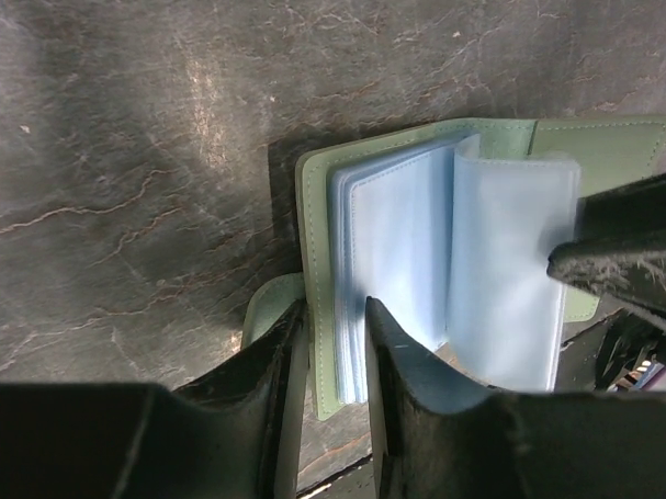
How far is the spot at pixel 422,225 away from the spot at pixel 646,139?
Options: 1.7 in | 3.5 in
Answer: 3.5 in
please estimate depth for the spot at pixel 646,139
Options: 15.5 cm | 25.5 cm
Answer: 15.5 cm
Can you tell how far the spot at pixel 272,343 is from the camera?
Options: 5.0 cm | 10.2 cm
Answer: 10.2 cm
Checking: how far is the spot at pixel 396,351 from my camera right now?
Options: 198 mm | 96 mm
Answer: 96 mm
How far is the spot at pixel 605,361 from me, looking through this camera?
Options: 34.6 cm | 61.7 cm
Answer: 34.6 cm
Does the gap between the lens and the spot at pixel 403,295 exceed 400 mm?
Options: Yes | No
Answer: No
